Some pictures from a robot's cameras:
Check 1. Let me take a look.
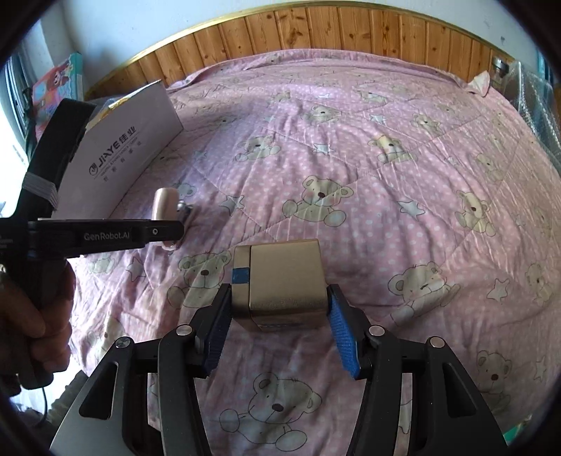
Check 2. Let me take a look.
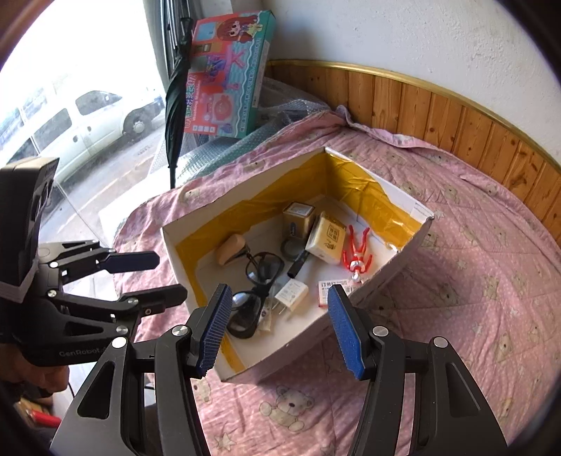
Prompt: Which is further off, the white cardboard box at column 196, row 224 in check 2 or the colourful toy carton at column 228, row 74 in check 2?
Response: the colourful toy carton

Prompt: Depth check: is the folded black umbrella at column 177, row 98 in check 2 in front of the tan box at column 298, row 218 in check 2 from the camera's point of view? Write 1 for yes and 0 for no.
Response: 0

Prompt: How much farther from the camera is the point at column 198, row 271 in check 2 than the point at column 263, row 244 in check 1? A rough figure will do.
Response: 227 mm

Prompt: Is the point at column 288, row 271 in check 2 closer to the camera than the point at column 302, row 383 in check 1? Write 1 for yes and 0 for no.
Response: 0

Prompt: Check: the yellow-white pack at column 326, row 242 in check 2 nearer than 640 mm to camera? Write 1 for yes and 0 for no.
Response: 1

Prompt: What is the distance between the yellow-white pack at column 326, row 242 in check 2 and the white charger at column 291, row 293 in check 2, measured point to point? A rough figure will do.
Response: 95 mm

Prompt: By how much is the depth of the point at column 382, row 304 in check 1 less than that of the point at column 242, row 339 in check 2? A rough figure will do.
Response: 143 mm

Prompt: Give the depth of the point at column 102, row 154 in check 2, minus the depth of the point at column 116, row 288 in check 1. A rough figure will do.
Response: 2754 mm

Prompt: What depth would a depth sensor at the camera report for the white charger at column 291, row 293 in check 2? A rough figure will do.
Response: 296 mm

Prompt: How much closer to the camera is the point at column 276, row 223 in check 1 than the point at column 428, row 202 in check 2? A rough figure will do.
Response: 199 mm

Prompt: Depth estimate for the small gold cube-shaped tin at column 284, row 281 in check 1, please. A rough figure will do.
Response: 112 mm

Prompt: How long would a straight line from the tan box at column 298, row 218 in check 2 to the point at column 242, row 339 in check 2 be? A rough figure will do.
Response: 205 mm

